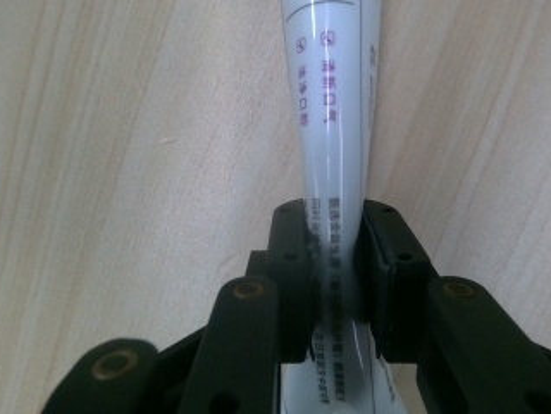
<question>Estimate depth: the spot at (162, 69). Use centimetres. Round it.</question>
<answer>The camera is 12 centimetres from the spot at (162, 69).</answer>
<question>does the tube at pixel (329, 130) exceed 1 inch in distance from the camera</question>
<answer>Yes</answer>
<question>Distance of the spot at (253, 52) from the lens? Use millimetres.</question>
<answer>118 millimetres or so.</answer>
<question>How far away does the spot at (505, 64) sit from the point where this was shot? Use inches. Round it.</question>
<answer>Close to 4 inches.</answer>
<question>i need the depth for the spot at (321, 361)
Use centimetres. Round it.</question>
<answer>Roughly 9 centimetres.</answer>
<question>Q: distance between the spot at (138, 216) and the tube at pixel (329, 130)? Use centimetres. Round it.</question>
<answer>My estimate is 8 centimetres.</answer>
